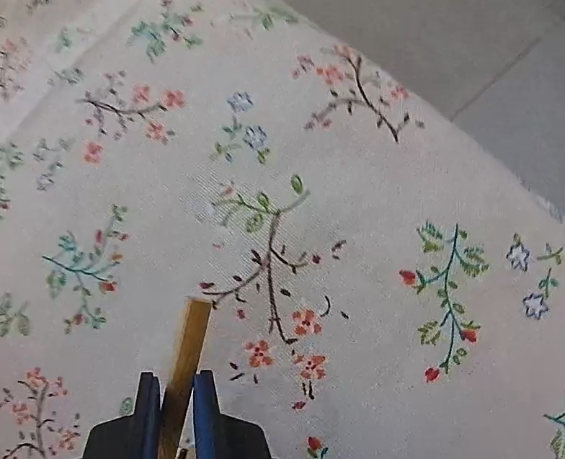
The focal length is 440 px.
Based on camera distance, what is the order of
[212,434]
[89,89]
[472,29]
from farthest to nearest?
[472,29]
[89,89]
[212,434]

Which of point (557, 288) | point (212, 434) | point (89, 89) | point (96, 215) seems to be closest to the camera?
point (212, 434)

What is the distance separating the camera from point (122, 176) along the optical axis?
0.612 ft

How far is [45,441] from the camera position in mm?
159

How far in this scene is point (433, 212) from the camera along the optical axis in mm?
158

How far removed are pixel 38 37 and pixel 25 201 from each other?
118mm

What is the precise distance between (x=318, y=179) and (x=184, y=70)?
0.277 feet

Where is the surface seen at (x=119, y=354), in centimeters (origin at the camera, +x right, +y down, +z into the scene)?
(-6.4, 5.0, 16.4)

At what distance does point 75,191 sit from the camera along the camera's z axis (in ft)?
0.623

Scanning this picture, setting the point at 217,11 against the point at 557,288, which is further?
the point at 217,11

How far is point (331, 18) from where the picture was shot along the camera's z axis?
0.511 metres

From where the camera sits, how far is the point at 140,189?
0.600 ft

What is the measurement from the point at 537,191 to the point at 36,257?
453 millimetres

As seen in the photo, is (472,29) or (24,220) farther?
(472,29)

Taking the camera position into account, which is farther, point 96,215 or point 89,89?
point 89,89

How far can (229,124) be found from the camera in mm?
183

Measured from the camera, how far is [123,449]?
82 mm

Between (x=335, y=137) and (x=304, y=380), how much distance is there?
0.301 feet

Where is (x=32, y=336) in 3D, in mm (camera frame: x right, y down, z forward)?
(-112, 48, 174)

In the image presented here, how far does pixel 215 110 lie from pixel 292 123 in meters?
0.035

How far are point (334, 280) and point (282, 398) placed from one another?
46 millimetres

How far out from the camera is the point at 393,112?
172mm

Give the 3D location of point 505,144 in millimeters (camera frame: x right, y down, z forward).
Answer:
(245, -95, 432)
